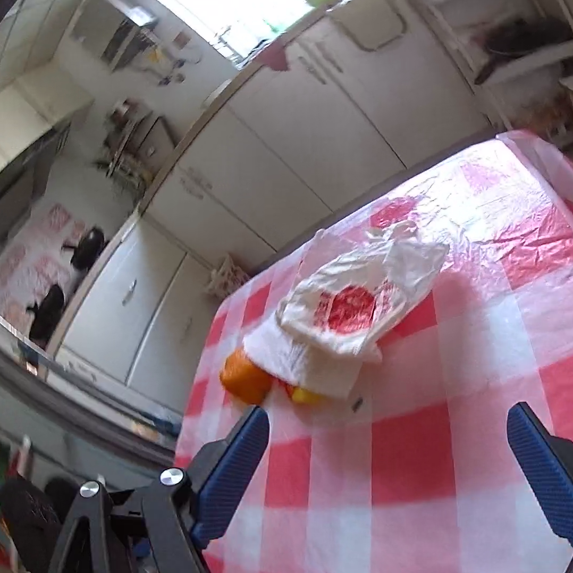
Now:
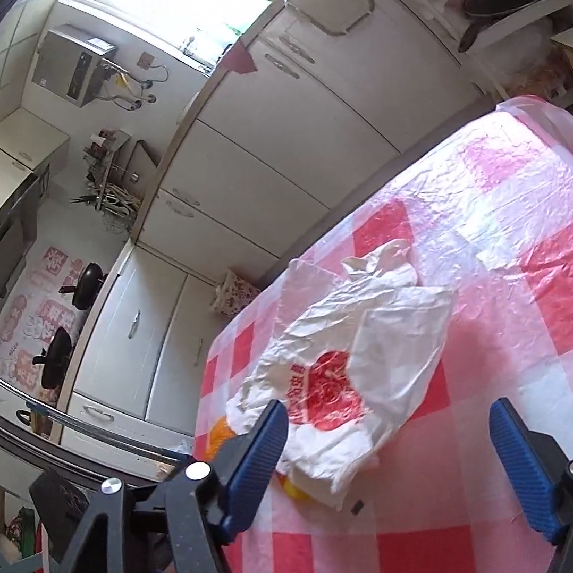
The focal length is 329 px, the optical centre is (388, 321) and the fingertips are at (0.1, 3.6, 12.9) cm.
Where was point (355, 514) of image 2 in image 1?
[355, 411]
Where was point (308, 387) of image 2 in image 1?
[331, 309]
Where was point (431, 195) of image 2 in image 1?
[436, 194]
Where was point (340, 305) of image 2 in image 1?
[363, 255]
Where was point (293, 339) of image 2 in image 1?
[324, 275]
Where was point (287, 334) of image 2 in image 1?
[319, 272]
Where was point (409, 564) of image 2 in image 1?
[397, 443]
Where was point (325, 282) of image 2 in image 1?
[345, 248]
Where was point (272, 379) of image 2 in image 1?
[304, 301]
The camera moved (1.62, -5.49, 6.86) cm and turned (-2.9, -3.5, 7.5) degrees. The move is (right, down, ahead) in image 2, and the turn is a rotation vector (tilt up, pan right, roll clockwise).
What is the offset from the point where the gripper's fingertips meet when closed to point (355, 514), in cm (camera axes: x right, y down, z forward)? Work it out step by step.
Match in image 1: (355, 411)
Lens distortion: too large to triangulate
Depth by eye ≈ 16.0 cm
Right of the camera ≈ -1.8 cm
Down from the camera ≈ 10.8 cm
From the fingertips = (right, down, depth) - fingertips = (-1.8, 10.8, 16.0) - (0.1, 3.6, 12.9) = (-1.9, 7.2, 3.1) cm
Would the fingertips close on that exact spot? no
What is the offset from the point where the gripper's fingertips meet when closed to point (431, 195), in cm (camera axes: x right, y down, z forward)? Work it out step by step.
Match in image 1: (436, 194)
Lens distortion: too large to triangulate
Depth by eye ≈ 22.6 cm
Right of the camera ≈ 3.1 cm
Down from the camera ≈ -9.2 cm
From the fingertips = (right, down, depth) - fingertips = (3.1, -9.2, 22.6) - (0.1, 3.6, 12.9) = (3.0, -12.8, 9.7) cm
Would the fingertips close on that exact spot? no
